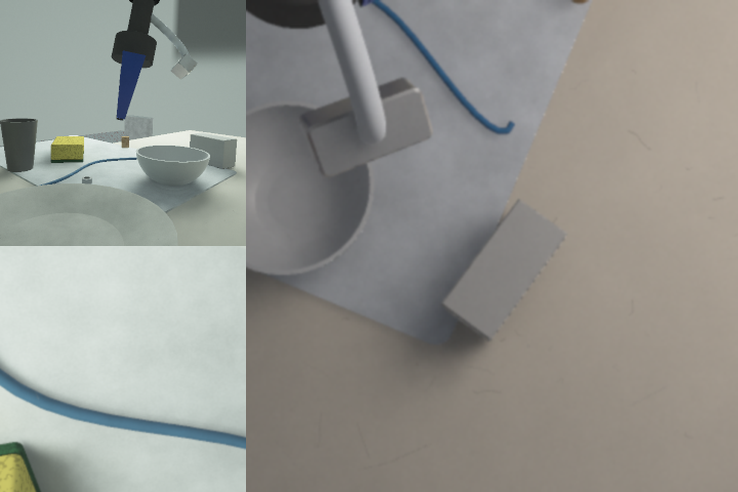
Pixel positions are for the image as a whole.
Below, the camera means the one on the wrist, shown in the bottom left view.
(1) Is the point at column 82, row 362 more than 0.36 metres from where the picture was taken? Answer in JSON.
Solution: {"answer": false}
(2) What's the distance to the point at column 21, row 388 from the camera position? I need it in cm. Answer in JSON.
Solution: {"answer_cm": 23.7}
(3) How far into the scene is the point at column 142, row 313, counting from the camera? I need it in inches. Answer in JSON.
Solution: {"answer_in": 8.8}
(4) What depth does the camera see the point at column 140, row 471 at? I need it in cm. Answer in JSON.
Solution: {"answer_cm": 27.8}
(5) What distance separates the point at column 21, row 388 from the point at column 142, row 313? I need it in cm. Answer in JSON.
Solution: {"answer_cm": 5.5}
